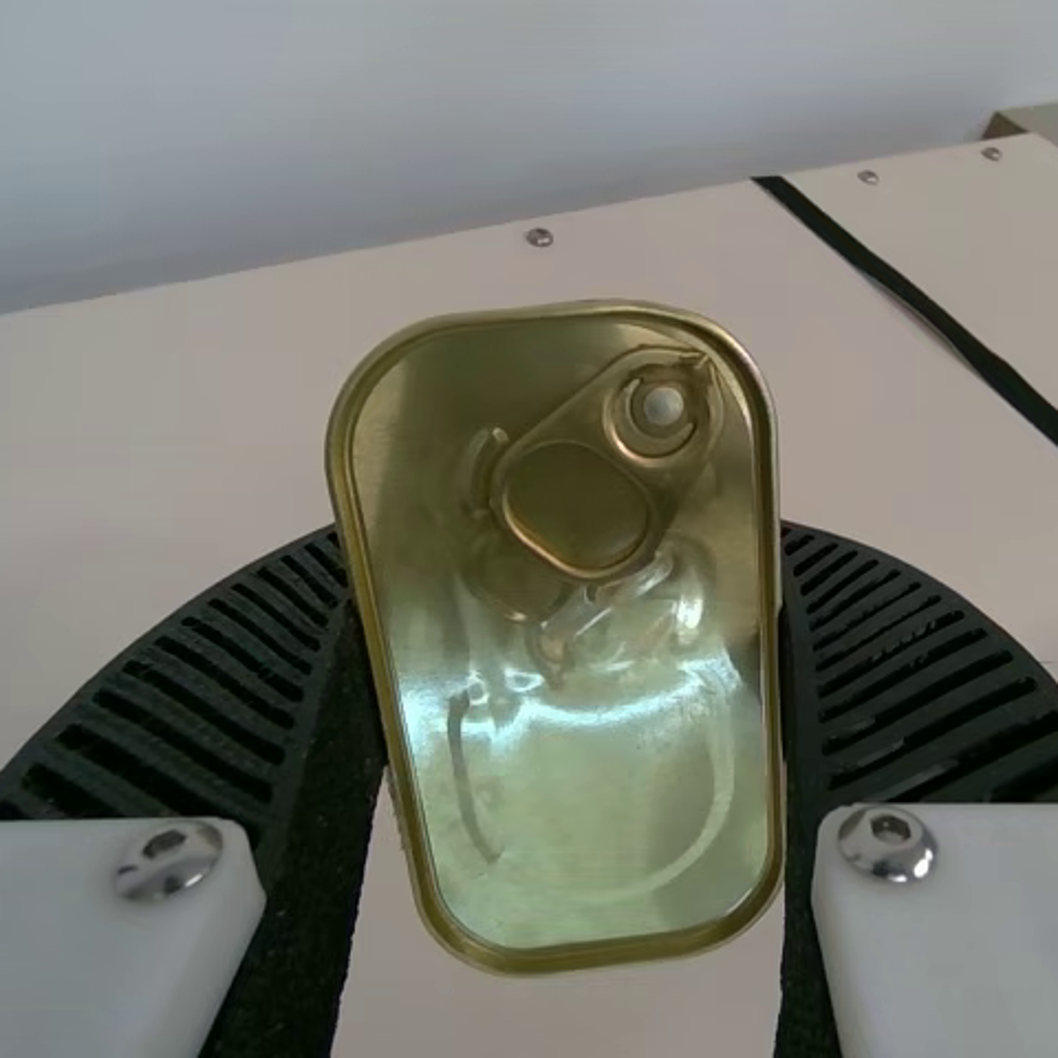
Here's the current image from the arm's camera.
- Is the can near (554, 472)'s width bigger than 80 millimetres? (Y/N)
- N.
- How long would the can near (554, 472) be if I held it up to a ruler?
- 85 millimetres.
